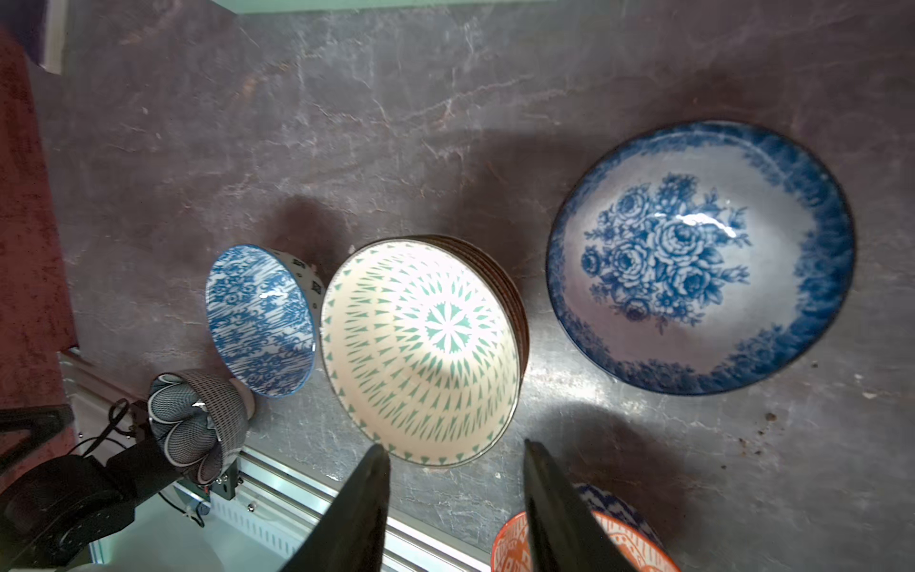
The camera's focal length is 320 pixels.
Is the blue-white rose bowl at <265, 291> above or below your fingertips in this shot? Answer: above
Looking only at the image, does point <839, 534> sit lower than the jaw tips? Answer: yes
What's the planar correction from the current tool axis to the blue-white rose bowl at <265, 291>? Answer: left by 0.177 metres and down by 0.054 metres
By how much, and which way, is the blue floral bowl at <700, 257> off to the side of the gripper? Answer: right by 0.141 metres
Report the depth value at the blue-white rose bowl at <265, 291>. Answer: 0.300 metres
